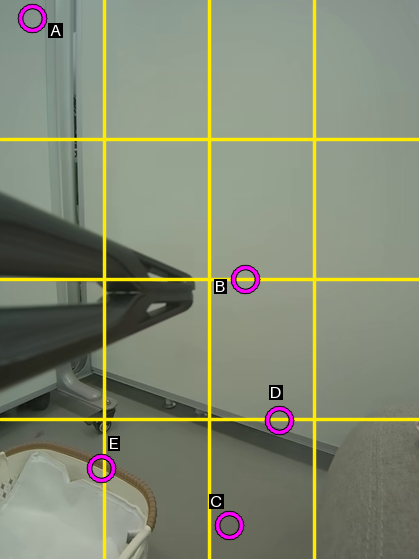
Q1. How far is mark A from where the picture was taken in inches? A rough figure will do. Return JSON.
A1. {"estimate_in": 26}

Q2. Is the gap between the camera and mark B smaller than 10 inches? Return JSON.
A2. {"estimate": false}

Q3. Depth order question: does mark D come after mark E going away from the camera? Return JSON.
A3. {"estimate": true}

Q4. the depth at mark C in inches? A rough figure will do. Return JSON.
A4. {"estimate_in": 19}

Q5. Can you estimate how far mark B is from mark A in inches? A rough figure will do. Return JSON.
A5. {"estimate_in": 31}

